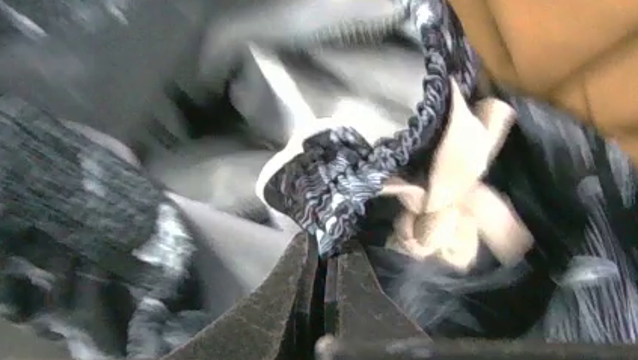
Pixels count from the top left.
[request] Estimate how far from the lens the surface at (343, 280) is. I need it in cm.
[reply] 11.0 centimeters
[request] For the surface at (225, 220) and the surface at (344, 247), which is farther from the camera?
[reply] the surface at (225, 220)
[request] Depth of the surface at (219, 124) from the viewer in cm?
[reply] 25.7 centimeters
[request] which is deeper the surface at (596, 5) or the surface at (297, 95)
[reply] the surface at (596, 5)
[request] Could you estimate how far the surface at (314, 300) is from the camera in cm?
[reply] 10.5 centimeters
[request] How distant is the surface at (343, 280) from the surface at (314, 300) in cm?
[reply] 0.7 centimeters
